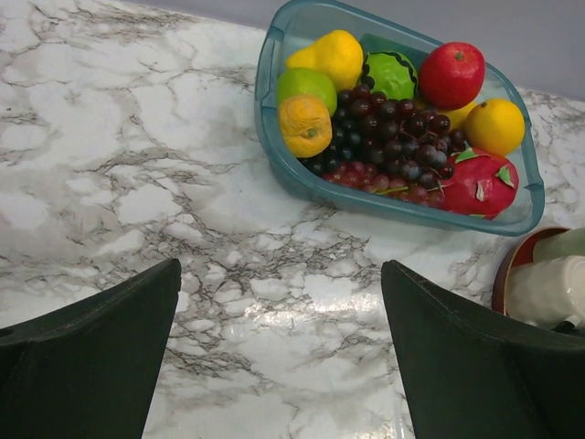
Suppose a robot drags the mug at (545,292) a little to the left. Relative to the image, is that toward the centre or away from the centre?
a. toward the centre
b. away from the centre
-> a. toward the centre
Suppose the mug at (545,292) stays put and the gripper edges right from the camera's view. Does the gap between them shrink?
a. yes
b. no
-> a. yes
